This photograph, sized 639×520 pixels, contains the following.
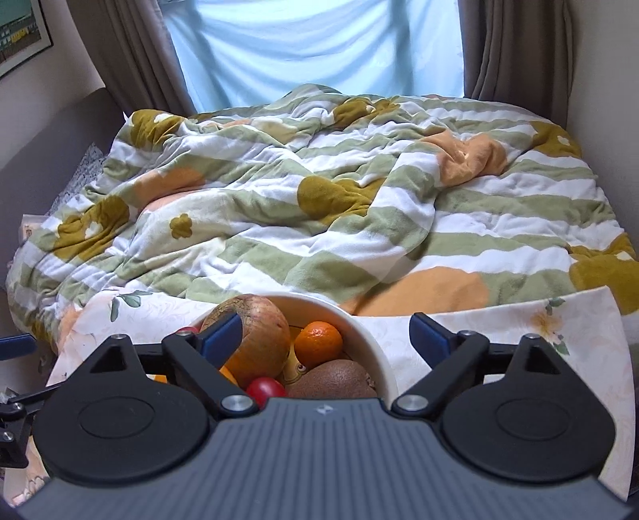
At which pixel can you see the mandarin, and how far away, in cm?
[318,339], 20.8 cm

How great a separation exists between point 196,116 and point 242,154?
586mm

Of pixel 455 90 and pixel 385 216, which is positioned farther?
pixel 455 90

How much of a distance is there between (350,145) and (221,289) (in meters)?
0.526

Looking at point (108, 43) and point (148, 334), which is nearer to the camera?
point (148, 334)

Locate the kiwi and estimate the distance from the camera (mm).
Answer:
(333, 377), 179 mm

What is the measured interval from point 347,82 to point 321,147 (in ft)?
1.875

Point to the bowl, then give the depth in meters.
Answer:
[361, 345], 0.206 meters

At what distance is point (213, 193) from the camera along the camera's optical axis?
67.7 centimetres

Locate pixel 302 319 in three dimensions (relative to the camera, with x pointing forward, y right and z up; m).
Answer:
(0.243, -0.018, -0.061)

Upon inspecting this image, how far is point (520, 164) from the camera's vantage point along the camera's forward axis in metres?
0.602

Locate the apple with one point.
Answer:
(256,331)

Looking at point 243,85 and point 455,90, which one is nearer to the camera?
point 455,90

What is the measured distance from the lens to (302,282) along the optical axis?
45.4cm

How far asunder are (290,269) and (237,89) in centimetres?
117.3

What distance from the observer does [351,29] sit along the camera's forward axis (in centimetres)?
100.7

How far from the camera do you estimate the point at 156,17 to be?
85.2 cm

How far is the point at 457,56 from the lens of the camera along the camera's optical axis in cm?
100.3

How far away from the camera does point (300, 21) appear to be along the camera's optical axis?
1014 mm

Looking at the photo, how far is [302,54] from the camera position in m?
1.125

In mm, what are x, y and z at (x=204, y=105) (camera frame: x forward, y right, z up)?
(1369, -630, 741)
